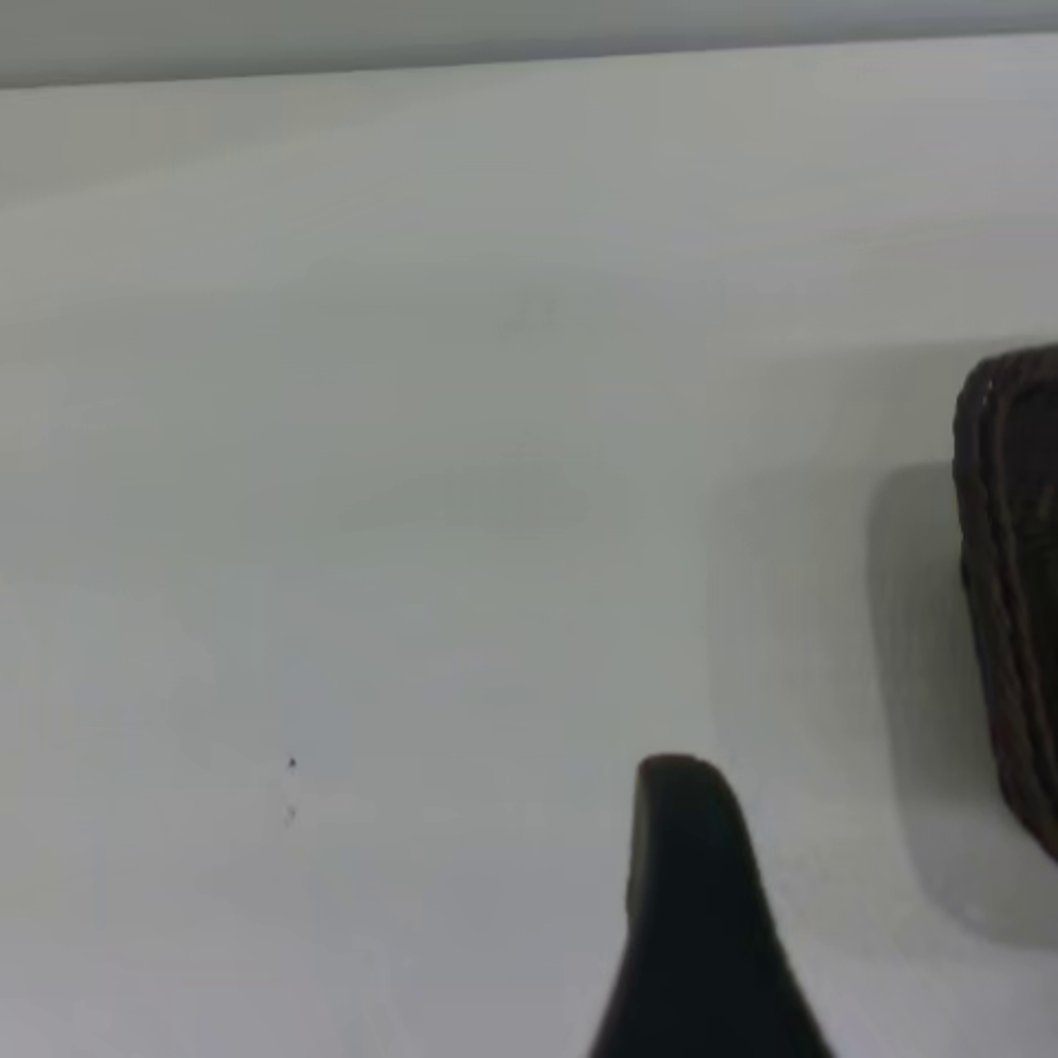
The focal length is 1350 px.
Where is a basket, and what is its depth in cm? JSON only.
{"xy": [1043, 413], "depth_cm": 48.4}
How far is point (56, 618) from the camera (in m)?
0.553
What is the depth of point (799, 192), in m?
0.643
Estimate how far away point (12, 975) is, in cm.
48.2
